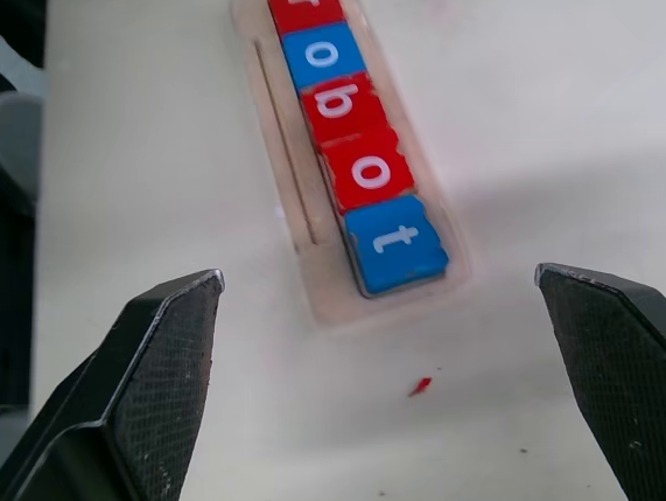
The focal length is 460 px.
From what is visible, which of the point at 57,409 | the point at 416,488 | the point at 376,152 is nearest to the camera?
the point at 57,409

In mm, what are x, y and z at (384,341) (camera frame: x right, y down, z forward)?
(18, 31, 157)

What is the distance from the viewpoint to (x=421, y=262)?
6.24 inches

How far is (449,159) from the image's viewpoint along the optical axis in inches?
7.24

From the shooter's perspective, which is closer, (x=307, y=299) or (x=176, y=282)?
(x=176, y=282)

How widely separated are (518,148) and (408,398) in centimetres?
10.9

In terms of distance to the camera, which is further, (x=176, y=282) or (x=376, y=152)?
(x=376, y=152)

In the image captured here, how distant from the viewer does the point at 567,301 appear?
91 millimetres

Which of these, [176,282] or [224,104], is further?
[224,104]

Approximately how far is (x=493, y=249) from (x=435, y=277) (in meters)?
0.025

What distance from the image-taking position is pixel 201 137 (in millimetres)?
195

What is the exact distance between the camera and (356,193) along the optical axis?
0.170m

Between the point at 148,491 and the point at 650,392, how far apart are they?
74 millimetres

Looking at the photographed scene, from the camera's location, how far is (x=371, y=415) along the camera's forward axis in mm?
148

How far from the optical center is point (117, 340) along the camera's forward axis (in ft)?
0.222

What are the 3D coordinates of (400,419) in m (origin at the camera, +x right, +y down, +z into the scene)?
(0.022, 0.054, 0.146)

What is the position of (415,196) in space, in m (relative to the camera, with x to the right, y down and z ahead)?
(0.031, -0.020, 0.170)

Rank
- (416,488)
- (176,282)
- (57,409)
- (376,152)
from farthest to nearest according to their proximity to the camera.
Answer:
(376,152)
(416,488)
(176,282)
(57,409)

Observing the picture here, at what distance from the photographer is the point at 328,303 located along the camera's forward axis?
0.162m

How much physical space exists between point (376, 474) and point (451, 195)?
0.103 meters

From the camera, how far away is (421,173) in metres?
0.180

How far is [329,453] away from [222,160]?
0.119m
